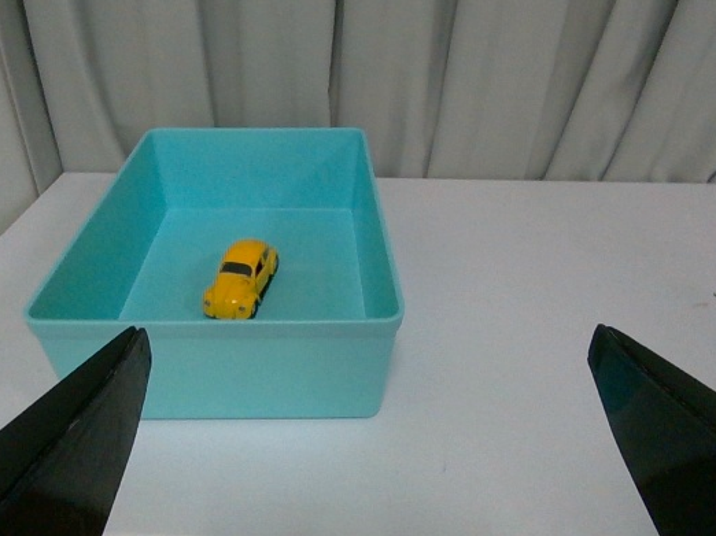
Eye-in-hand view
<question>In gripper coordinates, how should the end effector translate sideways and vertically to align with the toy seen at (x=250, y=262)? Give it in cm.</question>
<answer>6.0 left, 19.1 down</answer>
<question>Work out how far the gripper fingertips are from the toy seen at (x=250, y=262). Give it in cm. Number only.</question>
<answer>35.8</answer>
